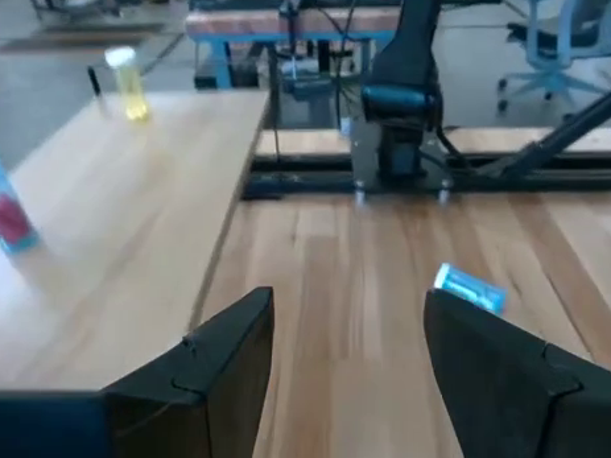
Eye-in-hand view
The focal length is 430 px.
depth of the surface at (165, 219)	30 cm.
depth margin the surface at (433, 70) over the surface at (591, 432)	43 cm.
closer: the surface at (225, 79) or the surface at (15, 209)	The surface at (15, 209).
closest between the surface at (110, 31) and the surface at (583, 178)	The surface at (583, 178).
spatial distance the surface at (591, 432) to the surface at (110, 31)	527 cm.
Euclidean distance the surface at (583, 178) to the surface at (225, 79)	128 cm.
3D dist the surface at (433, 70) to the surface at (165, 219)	35 cm.
